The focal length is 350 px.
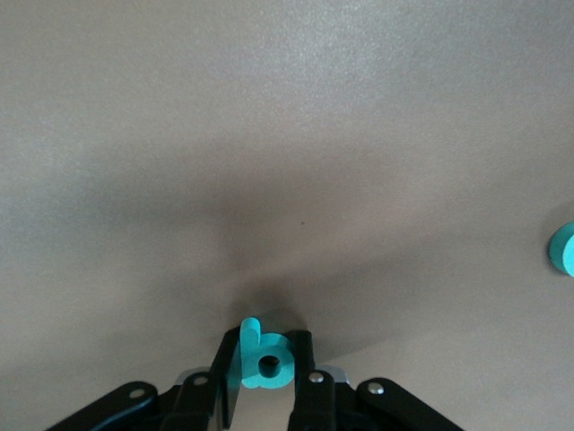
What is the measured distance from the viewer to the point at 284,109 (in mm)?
127

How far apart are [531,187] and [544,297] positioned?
0.053m

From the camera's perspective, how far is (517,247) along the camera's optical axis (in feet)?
0.480

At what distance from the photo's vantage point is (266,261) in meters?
0.144

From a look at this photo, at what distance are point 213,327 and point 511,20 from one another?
16.5 cm

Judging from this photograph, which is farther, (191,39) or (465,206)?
(465,206)

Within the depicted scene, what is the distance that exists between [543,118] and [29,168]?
196 millimetres

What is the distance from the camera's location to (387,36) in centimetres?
12.2

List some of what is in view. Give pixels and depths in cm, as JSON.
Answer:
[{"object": "brown table", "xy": [287, 134], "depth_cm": 13.0}, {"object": "teal letter", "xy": [262, 359], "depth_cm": 15.2}]

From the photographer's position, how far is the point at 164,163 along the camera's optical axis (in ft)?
0.430

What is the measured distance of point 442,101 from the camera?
12.9cm

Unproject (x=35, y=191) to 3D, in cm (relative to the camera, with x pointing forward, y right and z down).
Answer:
(13.2, -9.8, -1.1)

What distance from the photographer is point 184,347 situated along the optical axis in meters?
0.154

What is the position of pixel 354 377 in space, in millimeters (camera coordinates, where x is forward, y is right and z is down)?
(162, 30, 74)

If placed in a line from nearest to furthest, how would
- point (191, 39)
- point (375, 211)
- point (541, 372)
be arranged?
point (191, 39) < point (375, 211) < point (541, 372)

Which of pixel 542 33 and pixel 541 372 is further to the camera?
pixel 541 372

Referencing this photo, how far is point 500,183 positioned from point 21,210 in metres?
0.189

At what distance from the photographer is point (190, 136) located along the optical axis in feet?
0.423
